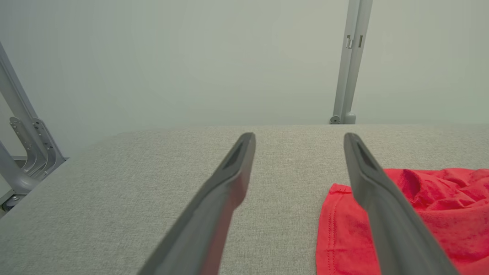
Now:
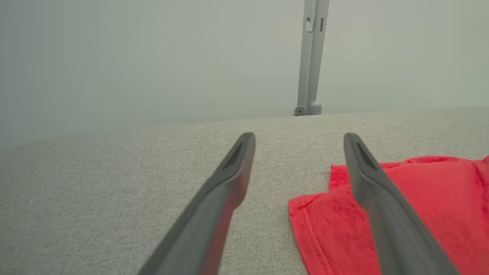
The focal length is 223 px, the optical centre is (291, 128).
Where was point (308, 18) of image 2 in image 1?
[348, 36]
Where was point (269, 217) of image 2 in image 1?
[317, 203]
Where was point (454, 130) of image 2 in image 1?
[488, 145]
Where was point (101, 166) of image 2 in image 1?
[181, 155]
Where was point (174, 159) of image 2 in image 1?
hidden
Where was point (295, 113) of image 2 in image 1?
[331, 122]
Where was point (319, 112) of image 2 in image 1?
[353, 122]
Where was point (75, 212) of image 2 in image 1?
[168, 187]
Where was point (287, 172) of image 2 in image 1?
[331, 170]
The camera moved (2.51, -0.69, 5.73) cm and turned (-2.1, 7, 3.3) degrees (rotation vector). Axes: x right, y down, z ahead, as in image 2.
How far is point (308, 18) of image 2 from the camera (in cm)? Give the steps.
Same point in image 1: (348, 36)
Lens distortion: small
Without the rotation = (348, 36) rotated by (2.1, -7, -3.3) degrees = (315, 26)
Parallax in y = 26 - 18 = 8 px, too small to triangulate
Depth: about 59.9 cm
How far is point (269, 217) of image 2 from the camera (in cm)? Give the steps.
Same point in image 1: (317, 203)
Lens distortion: small
Without the rotation = (317, 203) rotated by (2.1, -7, -3.3) degrees = (293, 193)
Parallax in x = 293 - 269 = 24 px
Pixels from centre = 293 - 291 = 2 px
Depth = (focal length * move right - pixels from centre * move ahead) / parallax = (223 * 2.51 - 2 * 5.73) / 24 = (559.73 - 11.46) / 24 = 548.27 / 24 = 22.8 cm
